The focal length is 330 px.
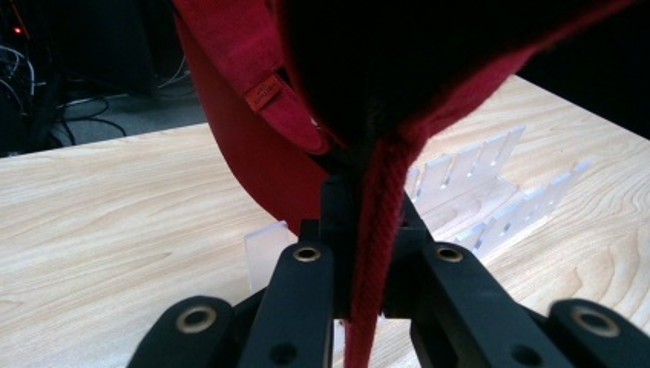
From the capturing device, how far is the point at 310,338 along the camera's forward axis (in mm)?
52

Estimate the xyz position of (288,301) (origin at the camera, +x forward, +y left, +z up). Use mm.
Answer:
(59, 6, -21)

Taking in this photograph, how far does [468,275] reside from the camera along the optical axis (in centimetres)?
6.7

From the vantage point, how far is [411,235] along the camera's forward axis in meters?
0.079

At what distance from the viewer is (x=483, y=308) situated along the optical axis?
0.058 m

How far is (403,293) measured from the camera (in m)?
0.083

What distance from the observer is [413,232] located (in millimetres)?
79

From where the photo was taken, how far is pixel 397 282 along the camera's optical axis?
0.082 m

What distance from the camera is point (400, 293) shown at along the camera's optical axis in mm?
83

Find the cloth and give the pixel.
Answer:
(379, 230)

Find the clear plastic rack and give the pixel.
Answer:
(491, 190)
